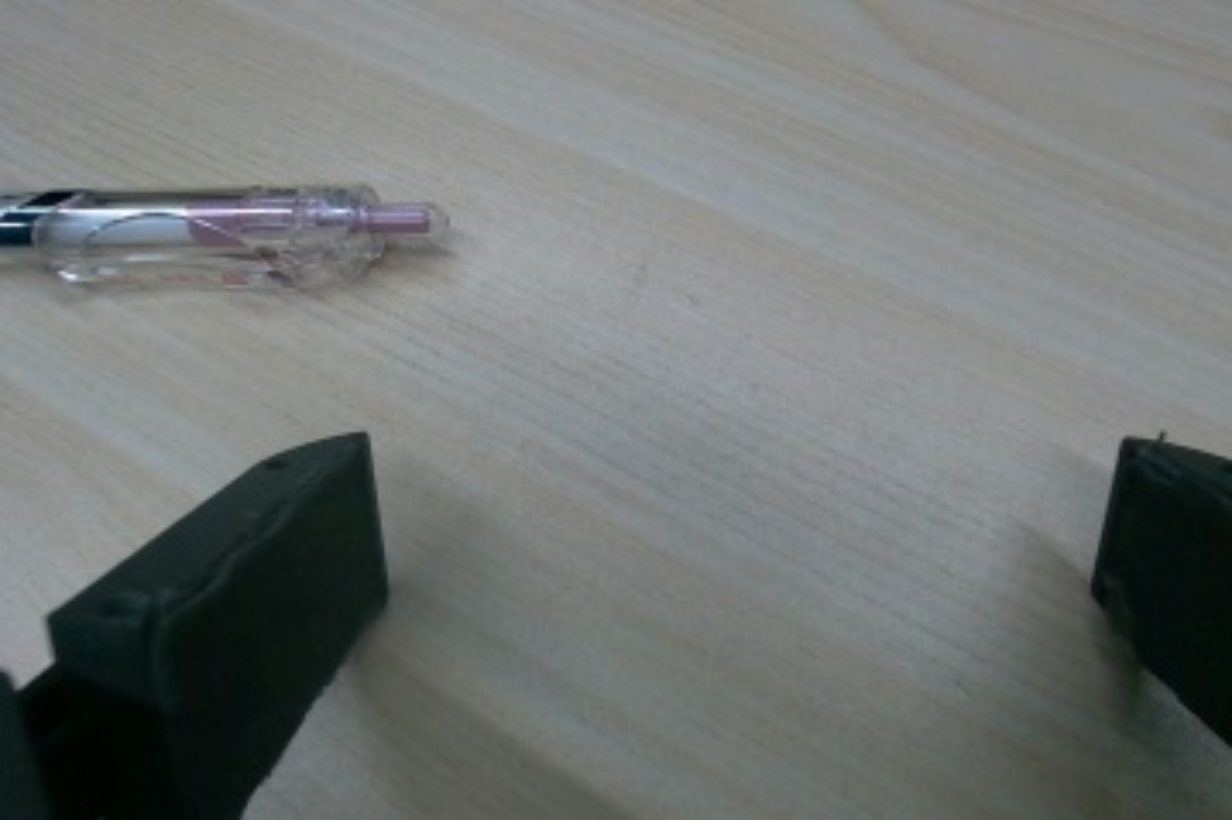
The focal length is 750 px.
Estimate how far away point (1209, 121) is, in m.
0.136
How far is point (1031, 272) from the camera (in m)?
0.120
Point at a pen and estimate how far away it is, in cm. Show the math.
Pixel: (276, 235)
Opposite edges: (197, 190), (197, 283)
Size in the image = 283 - 190 = 93 px
Physical size ≈ 1.4 cm
Distance from the camera = focal length × physical size / size in the image = 750 × 1.4 / 93 = 11.3 cm
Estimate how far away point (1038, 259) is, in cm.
12.2
